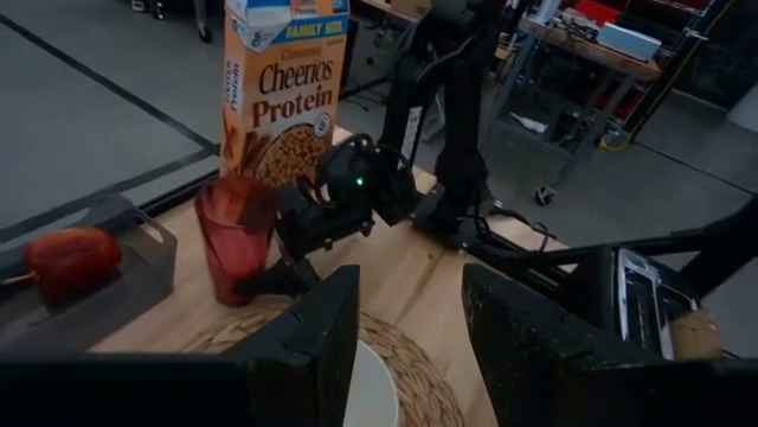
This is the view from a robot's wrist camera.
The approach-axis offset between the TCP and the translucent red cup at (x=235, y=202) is 35 centimetres.
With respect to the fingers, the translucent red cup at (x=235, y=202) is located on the left.
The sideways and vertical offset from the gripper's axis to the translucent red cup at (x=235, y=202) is 19 centimetres to the left and 9 centimetres down.
